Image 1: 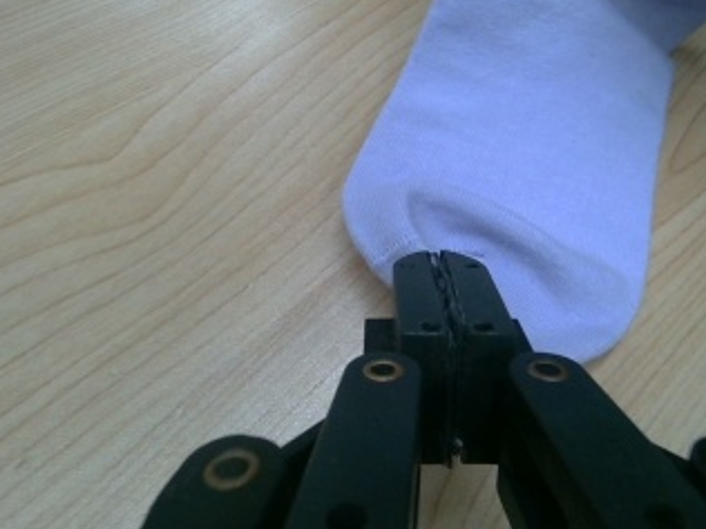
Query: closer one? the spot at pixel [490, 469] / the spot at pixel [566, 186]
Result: the spot at pixel [490, 469]
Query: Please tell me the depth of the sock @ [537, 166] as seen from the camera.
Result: approximately 12.7 cm
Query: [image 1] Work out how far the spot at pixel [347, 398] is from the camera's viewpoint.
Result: approximately 6.4 cm
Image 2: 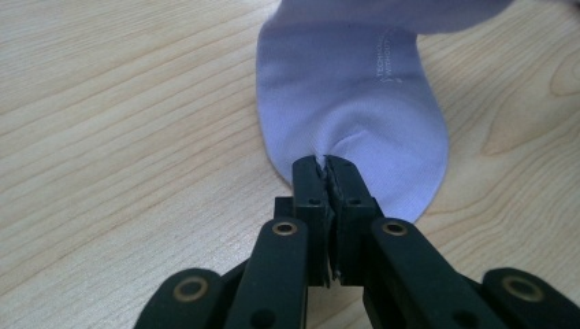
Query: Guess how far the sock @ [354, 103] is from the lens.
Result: approximately 11.4 cm
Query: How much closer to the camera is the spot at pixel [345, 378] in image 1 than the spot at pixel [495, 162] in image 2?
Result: 5.9 cm
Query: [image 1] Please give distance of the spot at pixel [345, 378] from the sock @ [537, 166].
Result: approximately 8.8 cm
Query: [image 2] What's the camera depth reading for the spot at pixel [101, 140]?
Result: approximately 12.4 cm
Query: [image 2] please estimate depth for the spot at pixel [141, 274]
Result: approximately 10.2 cm
